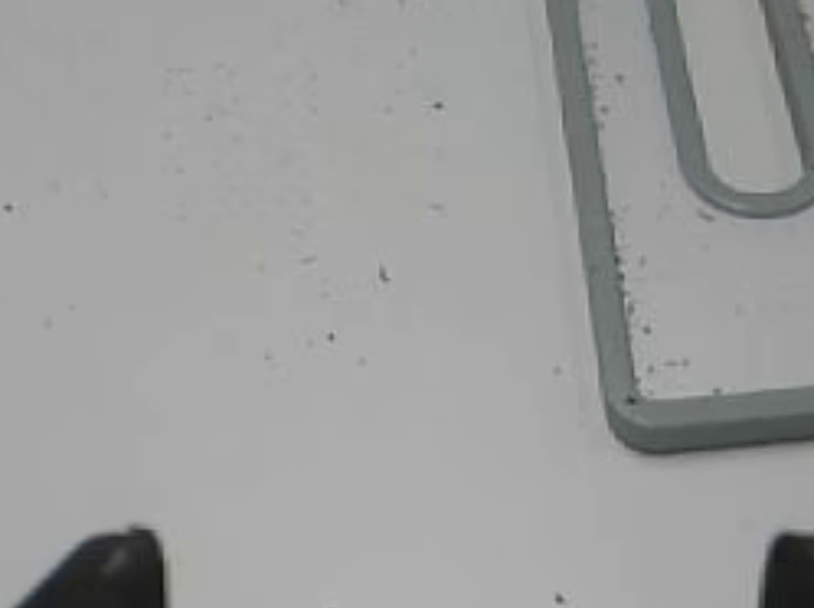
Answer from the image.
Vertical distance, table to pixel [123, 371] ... 0 mm
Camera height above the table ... 331 mm
